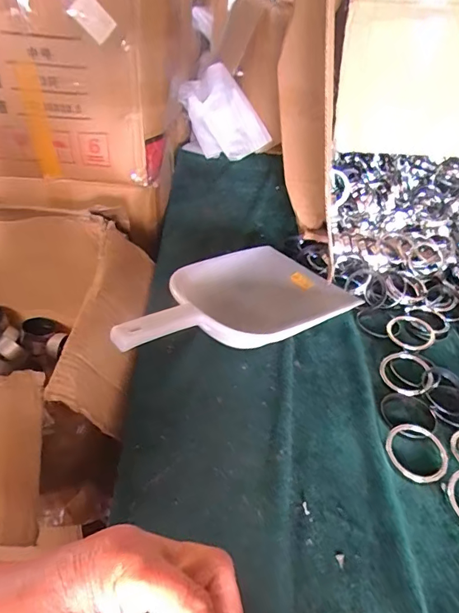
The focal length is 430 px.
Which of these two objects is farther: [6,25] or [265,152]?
[265,152]

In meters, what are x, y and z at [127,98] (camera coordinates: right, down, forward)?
(-0.169, -0.345, 0.717)

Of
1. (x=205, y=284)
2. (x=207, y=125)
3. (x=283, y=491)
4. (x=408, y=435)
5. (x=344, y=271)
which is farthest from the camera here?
(x=207, y=125)

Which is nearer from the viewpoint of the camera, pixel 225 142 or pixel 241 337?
pixel 241 337

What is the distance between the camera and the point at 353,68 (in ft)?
2.334

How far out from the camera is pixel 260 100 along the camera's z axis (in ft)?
4.009

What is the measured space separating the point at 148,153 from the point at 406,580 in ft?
2.375

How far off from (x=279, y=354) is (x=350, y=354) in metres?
0.107

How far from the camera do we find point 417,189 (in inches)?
33.81

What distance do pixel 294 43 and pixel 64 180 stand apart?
18.18 inches

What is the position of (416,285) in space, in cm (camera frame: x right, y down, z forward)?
(32.0, -3.6, 73.7)

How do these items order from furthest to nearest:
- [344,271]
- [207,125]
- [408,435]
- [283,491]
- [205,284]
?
[207,125], [344,271], [205,284], [408,435], [283,491]

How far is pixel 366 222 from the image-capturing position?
83.7cm

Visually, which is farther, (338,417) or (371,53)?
(371,53)

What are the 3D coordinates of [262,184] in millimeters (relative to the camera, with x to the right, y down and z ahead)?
(83, -305, 1074)

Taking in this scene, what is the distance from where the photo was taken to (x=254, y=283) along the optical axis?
700 mm

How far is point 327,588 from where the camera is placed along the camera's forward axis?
381mm

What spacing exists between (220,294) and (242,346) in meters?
0.109

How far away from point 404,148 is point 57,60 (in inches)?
24.95

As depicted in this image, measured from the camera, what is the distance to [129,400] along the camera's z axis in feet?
1.727

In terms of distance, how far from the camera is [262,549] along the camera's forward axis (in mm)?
396

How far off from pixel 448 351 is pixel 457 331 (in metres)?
0.056

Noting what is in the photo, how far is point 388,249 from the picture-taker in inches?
31.80
